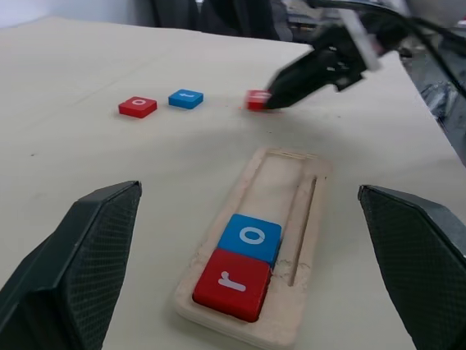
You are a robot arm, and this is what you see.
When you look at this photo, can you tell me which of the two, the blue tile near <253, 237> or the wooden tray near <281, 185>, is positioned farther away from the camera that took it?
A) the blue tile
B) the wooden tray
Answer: B
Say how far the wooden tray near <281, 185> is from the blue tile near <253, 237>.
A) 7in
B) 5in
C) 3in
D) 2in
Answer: C
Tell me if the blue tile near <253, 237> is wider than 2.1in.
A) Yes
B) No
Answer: B
